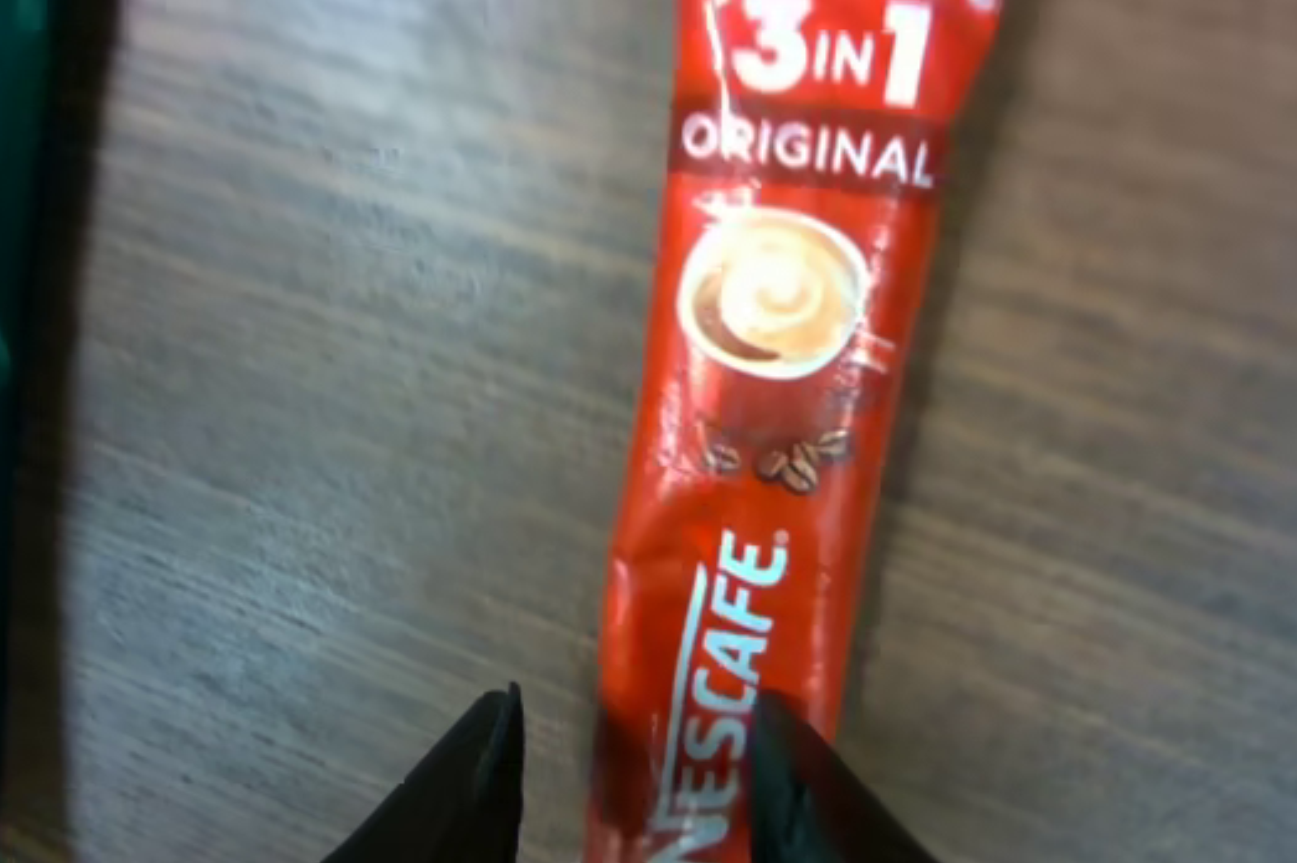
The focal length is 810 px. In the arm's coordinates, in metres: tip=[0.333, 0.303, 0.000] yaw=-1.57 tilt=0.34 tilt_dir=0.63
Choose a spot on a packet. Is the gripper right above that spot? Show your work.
Packet: at (822, 73)
Where the gripper would land: (632, 730)
Error right in the picture ≈ 0.018 m
Error up in the picture ≈ 0.071 m
Picture right, in the arm's axes = (cos(yaw), sin(yaw)) = (cos(-1.57), sin(-1.57)) = (0.001, -1.000)
Picture up, in the arm's axes = (-sin(yaw), cos(yaw)) = (1.000, 0.001)
Move = error right × picture right + error up × picture up = 0.018 × (0.001, -1.000) + 0.071 × (1.000, 0.001) = (0.071, -0.018) m
New position = tip + move = (0.333, 0.303) + (0.071, -0.018) = (0.404, 0.285) m
Length of the move = √(0.071² + (-0.018)²) = 0.073 m
Lined up (within 0.02 m)? 0.073 ≥ 0.02, so no
